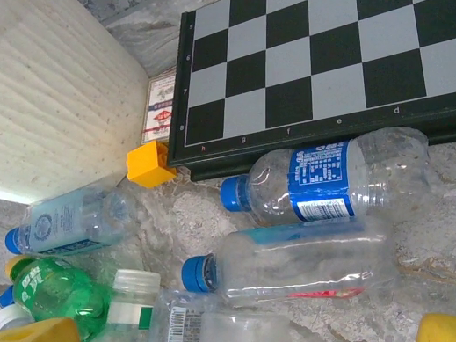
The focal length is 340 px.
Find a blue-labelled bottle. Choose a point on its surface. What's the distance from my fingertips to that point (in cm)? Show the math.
Where the fingertips would meet: at (249, 333), depth ≈ 9.3 cm
Blue-labelled bottle: at (373, 172), depth ≈ 21.4 cm
Ahead = object depth - fingertip depth = 21.4 - 9.3 = 12.1 cm
Right of the fingertips ≈ 7.9 cm
Down from the fingertips ≈ -5.5 cm
Total distance = sqrt(ahead^2 + right^2 + down^2) = sqrt(12.1^2 + 7.9^2 + (-5.5)^2) = 15.5 cm
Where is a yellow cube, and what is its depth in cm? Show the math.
Position in the image: (148, 170)
Opposite edges: (140, 147), (156, 185)
Size in the image = sqrt((156 - 140)^2 + (185 - 147)^2) = 41 px
Real size ≈ 4.2 cm
Distance = focal length * real size / size in the image = 340 * 4.2 / 41 = 34.8 cm
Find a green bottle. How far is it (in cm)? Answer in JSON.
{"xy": [52, 288], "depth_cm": 32.0}
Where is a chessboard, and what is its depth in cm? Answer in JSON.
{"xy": [282, 69], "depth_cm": 29.1}
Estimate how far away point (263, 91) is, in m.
0.293
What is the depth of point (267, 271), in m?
0.233
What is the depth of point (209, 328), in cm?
25.0
